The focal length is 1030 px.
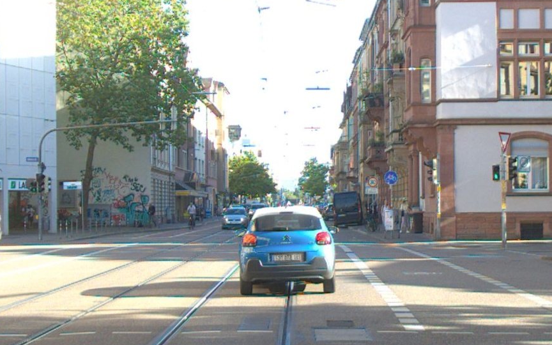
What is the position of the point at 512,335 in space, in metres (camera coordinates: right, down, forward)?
(2.88, 1.89, 12.44)

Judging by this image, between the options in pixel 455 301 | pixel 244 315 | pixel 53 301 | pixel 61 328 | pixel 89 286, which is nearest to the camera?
pixel 61 328

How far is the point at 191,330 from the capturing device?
42.7 ft

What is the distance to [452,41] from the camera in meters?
43.5

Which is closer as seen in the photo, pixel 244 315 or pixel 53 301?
pixel 244 315

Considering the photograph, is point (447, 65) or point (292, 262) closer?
point (292, 262)

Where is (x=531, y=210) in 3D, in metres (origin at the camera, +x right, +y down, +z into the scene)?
(10.79, 1.52, 43.23)

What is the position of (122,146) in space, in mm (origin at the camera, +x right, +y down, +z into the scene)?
(-11724, -1884, 79700)

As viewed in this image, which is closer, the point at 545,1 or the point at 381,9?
the point at 545,1

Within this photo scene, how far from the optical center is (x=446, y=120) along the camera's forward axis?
4323 cm

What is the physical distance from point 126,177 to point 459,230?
41248mm

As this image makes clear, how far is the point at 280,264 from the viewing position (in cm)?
1729

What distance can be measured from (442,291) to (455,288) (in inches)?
28.2

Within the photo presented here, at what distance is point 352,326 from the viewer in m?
13.3

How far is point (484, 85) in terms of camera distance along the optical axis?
4341 centimetres

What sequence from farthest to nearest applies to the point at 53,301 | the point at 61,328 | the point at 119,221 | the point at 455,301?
the point at 119,221, the point at 53,301, the point at 455,301, the point at 61,328

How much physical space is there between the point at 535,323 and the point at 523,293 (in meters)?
4.33

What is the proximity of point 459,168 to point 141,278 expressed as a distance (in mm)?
23674

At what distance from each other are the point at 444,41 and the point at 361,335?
32637 mm

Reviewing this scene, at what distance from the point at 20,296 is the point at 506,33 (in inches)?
1173

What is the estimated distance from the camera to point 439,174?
141ft

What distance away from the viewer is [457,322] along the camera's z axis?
13.6 metres

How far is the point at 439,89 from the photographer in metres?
44.1
